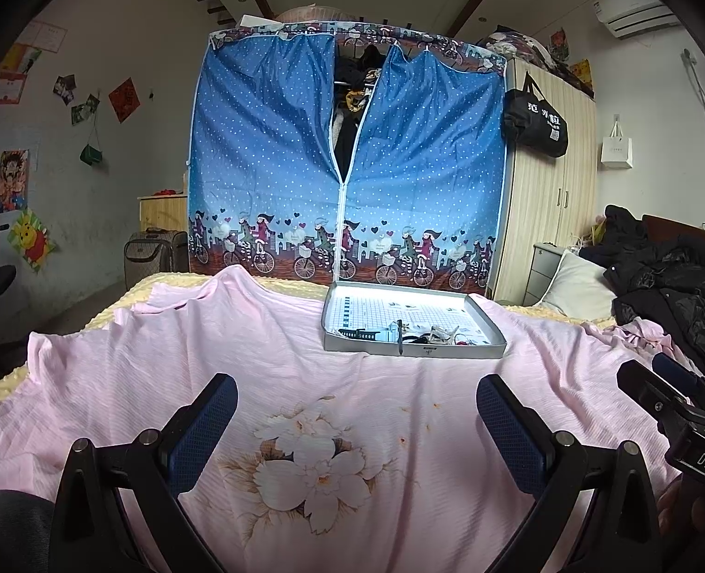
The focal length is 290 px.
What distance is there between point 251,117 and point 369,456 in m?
1.34

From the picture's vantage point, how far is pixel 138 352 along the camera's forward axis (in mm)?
306

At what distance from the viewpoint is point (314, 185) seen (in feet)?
3.79

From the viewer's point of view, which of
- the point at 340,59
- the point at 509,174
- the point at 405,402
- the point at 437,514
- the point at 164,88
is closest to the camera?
the point at 437,514

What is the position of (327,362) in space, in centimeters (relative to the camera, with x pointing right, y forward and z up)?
(-3.8, 42.8, -11.7)

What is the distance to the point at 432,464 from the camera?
0.748 feet

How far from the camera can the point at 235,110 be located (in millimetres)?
1059

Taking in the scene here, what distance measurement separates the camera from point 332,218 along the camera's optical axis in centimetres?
119.1

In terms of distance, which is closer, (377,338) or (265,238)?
(377,338)

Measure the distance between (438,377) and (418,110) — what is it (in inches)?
45.42

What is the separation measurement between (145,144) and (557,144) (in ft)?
10.13

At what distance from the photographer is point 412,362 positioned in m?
0.46

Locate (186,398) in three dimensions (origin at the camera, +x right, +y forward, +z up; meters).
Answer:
(-0.188, 0.261, -0.124)

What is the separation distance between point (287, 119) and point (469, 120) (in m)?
0.83

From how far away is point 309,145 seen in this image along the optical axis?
43.82 inches

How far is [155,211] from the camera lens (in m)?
1.33

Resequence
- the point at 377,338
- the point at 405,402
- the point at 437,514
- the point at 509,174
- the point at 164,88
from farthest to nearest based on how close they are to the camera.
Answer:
the point at 164,88, the point at 509,174, the point at 377,338, the point at 405,402, the point at 437,514

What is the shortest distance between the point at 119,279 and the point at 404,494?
261.8 centimetres

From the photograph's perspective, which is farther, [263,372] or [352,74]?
[352,74]

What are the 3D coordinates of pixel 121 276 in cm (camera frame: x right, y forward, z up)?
(-198.1, 184.3, 10.4)

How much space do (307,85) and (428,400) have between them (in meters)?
1.28

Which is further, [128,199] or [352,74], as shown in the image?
[128,199]

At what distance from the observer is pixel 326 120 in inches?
43.26
